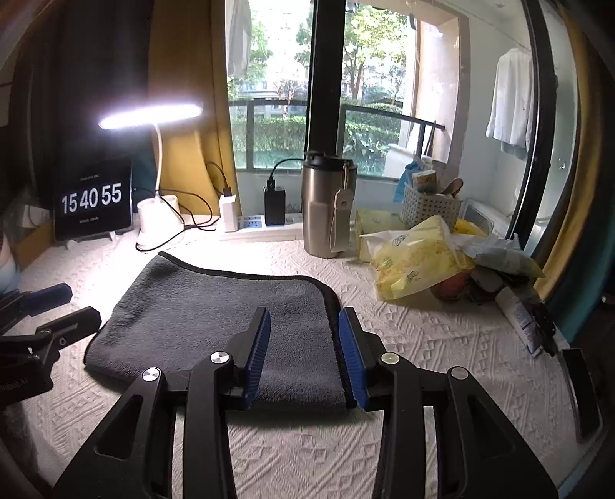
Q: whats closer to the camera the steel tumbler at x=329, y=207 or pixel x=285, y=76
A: steel tumbler at x=329, y=207
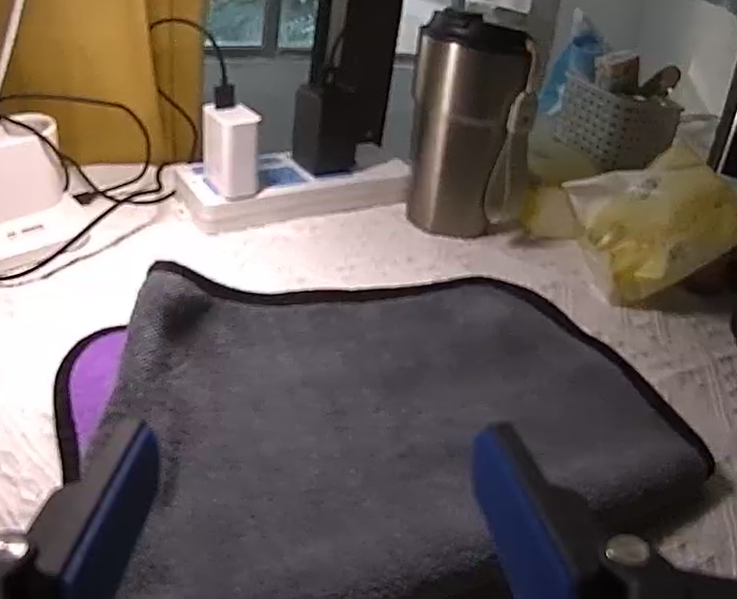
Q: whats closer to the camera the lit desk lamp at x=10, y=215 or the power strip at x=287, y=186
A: lit desk lamp
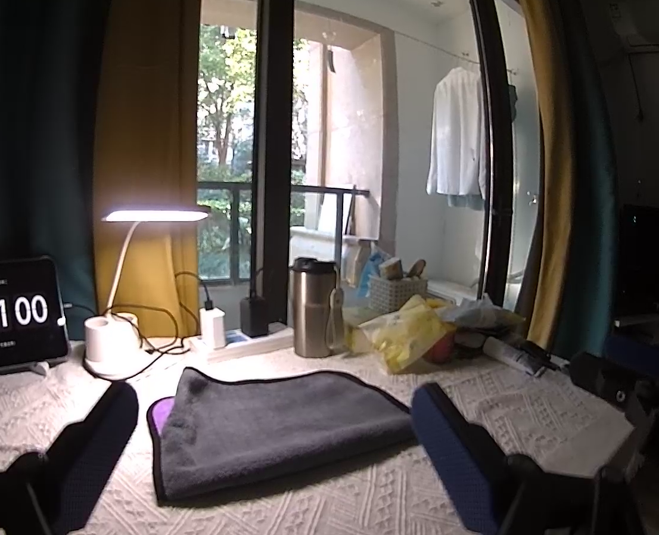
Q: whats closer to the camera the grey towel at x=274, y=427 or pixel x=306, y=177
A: grey towel at x=274, y=427
